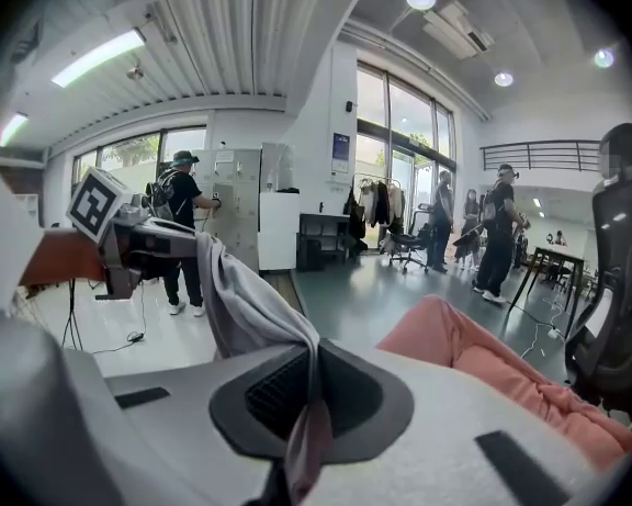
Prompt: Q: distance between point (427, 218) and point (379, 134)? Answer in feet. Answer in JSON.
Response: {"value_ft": 6.6}

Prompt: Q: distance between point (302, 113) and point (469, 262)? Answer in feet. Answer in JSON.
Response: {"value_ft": 14.4}

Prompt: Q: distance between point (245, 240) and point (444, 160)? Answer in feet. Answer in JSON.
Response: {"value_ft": 17.4}

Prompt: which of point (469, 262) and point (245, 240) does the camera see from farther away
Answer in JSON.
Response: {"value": "point (469, 262)"}

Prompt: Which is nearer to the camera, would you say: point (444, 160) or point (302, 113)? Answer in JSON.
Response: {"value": "point (302, 113)"}

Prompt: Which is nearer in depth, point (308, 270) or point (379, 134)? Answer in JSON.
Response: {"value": "point (308, 270)"}

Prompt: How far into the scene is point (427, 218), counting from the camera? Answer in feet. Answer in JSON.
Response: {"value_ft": 8.9}

